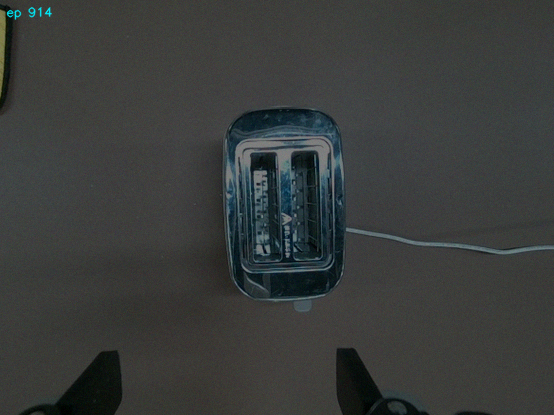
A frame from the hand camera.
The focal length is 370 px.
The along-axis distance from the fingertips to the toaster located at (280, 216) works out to 12.5 in.
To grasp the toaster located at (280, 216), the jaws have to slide right.
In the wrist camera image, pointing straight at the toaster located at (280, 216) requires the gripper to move up.
